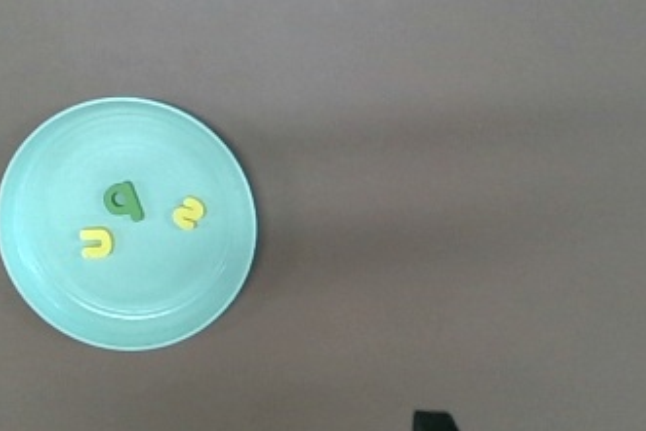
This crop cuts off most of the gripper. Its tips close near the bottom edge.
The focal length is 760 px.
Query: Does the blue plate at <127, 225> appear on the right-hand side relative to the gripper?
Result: No
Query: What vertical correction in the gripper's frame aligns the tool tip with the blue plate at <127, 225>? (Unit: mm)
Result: Down 44 millimetres
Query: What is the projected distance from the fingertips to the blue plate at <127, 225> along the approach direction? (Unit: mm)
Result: About 426 millimetres
